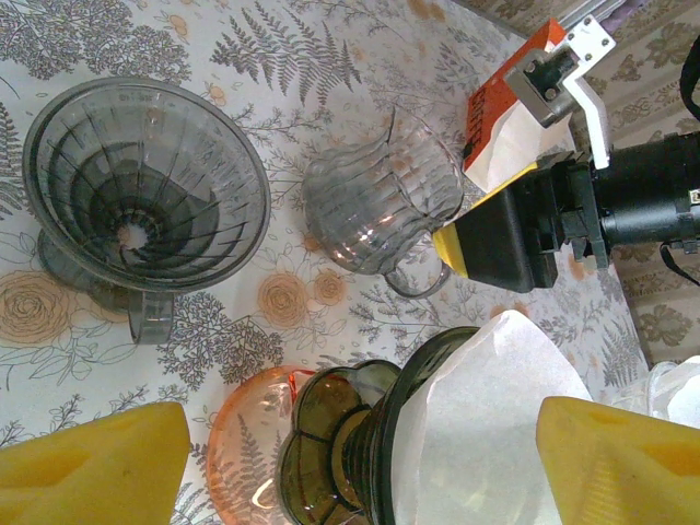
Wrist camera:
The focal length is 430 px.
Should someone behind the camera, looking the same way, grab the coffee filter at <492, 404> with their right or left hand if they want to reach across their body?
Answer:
left
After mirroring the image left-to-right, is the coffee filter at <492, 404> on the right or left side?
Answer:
left
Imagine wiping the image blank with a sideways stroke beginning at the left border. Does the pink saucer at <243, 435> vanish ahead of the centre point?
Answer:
yes
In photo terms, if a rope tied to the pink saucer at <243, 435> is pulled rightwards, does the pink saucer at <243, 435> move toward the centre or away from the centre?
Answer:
toward the centre
